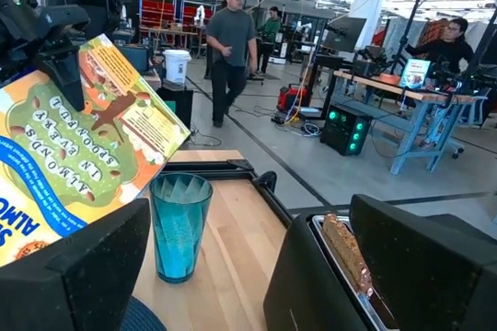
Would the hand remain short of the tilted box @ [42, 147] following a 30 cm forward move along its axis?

nope

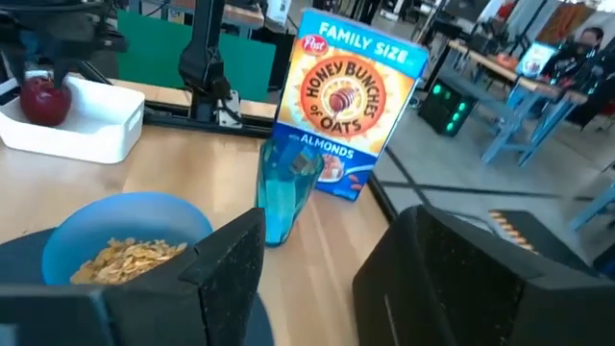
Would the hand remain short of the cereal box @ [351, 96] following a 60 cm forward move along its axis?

nope

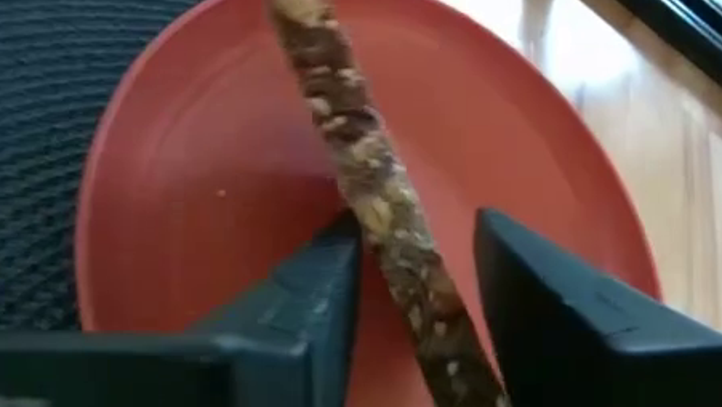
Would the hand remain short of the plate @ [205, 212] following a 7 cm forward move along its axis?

nope

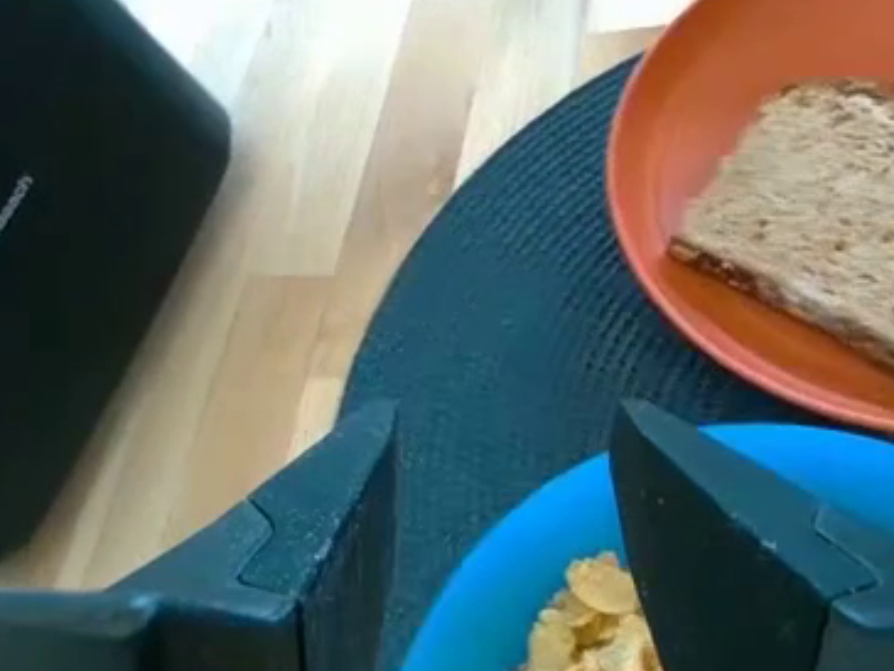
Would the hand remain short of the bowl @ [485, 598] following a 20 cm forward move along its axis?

nope

